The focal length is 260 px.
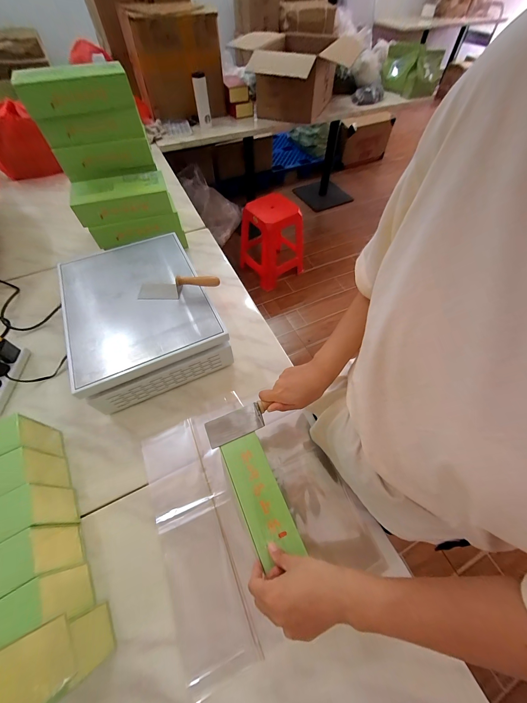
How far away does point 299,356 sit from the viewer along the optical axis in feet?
5.113

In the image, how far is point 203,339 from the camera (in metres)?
0.551

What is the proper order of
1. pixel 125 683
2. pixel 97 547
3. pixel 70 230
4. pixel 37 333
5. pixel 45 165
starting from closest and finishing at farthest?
1. pixel 125 683
2. pixel 97 547
3. pixel 37 333
4. pixel 70 230
5. pixel 45 165

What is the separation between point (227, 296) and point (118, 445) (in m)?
0.480

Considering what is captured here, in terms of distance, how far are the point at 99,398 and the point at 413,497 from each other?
57.6 cm

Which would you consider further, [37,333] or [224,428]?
[37,333]

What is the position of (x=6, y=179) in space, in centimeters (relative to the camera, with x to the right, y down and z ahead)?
(-110.8, -74.4, 116.0)

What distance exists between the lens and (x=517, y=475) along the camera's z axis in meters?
0.182

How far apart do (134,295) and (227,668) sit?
70.2 centimetres

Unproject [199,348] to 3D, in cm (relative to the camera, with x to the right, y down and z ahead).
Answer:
(-13.6, -0.5, 55.7)

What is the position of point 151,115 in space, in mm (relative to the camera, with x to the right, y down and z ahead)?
(-650, -1370, 1542)

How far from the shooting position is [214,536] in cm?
48.0

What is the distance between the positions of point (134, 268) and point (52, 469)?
0.471 meters

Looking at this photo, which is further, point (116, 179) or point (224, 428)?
point (116, 179)

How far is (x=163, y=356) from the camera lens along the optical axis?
0.531 m

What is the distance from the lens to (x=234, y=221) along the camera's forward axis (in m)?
2.056

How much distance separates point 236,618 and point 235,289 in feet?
2.450

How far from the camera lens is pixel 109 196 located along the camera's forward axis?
740 millimetres

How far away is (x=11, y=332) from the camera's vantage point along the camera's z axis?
2.382ft

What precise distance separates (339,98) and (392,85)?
1.489 ft

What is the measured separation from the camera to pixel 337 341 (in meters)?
0.417

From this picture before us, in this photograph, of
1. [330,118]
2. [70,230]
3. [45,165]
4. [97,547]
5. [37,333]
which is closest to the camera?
[97,547]

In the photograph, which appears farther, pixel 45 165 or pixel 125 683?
pixel 45 165
